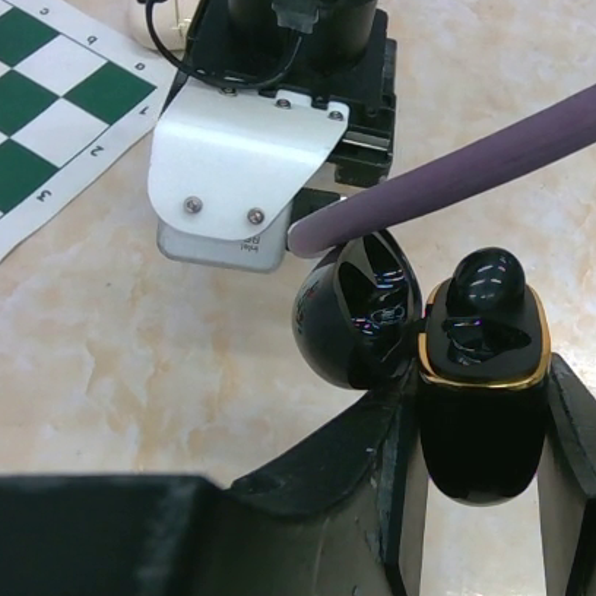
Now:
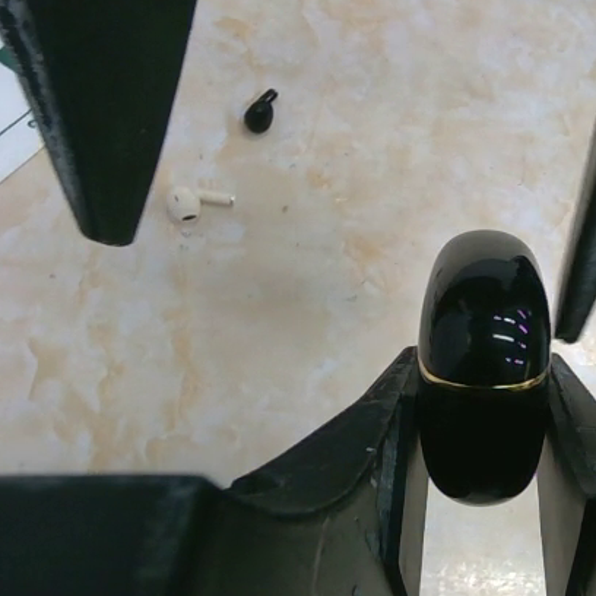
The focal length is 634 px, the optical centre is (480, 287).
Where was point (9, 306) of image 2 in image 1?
[71, 311]
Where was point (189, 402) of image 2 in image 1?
[227, 397]
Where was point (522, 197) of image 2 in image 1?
[544, 200]
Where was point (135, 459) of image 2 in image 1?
[177, 449]
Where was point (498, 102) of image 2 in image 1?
[520, 112]
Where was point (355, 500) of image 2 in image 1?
on the gripper
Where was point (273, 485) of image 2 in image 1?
on the gripper
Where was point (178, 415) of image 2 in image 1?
[217, 409]
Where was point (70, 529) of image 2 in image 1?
on the gripper
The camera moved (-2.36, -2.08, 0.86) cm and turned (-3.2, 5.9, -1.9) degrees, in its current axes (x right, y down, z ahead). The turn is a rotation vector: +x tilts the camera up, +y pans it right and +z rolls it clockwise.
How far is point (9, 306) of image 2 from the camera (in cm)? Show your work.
Same point in image 1: (71, 311)
Lens distortion: too large to triangulate
Depth ~ 28.4 cm
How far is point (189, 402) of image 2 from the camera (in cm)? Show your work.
Same point in image 1: (227, 397)
Lens distortion: small
Corrected for the turn = (227, 397) rotated by (3.2, -5.9, 1.9) degrees = (147, 355)
Shift in y = 355 - 402 = -47 px
Pixels from centre = 355 - 287 = 68 px
Depth = (focal length * move down - pixels from centre * move ahead) / shift = (634 * (-2.08) - 68 * 0.86) / (-47) = (-1318.72 - 58.48) / (-47) = -1377.2 / (-47) = 29.3 cm
